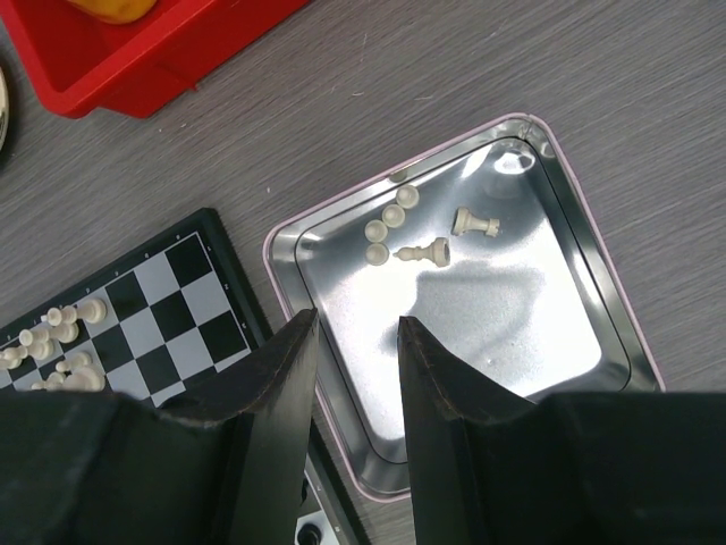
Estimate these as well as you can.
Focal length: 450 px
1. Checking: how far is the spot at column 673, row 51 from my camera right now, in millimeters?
269
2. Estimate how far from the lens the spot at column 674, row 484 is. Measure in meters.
0.030
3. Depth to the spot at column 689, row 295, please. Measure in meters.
0.271
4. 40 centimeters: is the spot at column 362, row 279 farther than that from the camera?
No
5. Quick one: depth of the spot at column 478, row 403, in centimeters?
7.5
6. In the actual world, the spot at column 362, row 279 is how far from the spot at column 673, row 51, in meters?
0.241
